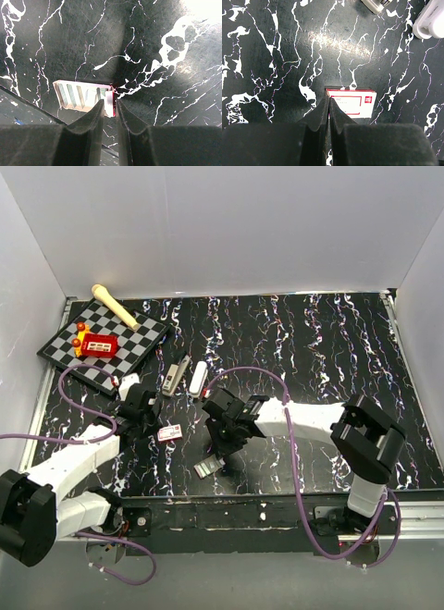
- tcp to the open white tray at pixel <81, 97> along the approach axis, how far
- 0.018 m
- distance left right from fingers to the open white tray at pixel <81, 97>?
- 0.036 m left
